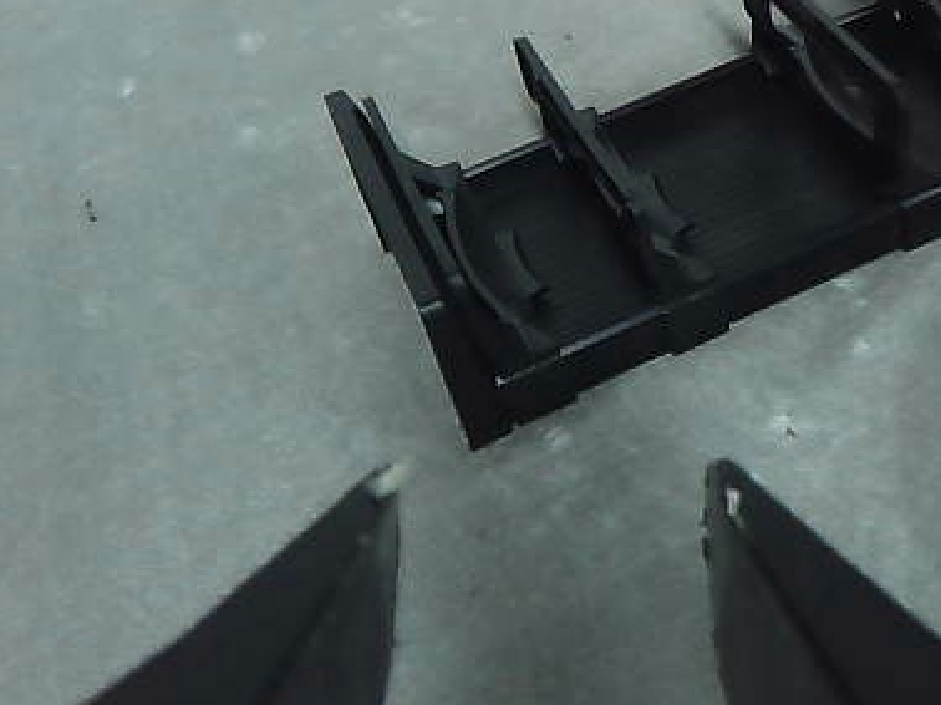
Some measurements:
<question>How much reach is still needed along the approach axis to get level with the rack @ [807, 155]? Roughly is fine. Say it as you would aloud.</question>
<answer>thirty-three centimetres</answer>
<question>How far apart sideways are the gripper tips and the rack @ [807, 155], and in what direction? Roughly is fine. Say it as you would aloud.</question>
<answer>right ten centimetres</answer>
